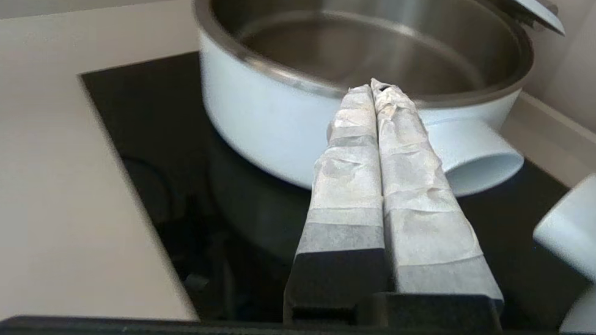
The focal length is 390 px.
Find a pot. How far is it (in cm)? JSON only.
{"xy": [320, 22], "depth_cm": 52.1}
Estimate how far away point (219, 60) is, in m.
0.31
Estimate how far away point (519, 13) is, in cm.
41.2
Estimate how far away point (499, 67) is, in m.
0.40
